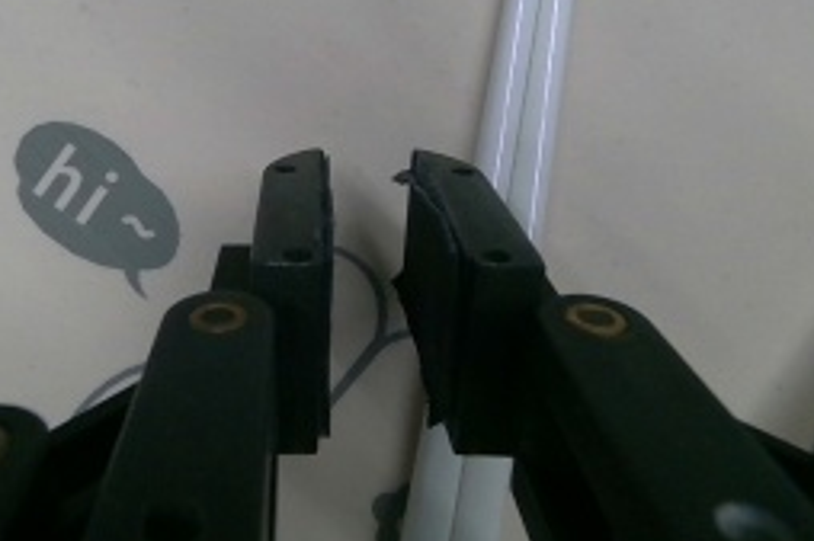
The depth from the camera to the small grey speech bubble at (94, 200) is 0.116 metres.
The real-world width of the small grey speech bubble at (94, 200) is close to 0.017 metres.
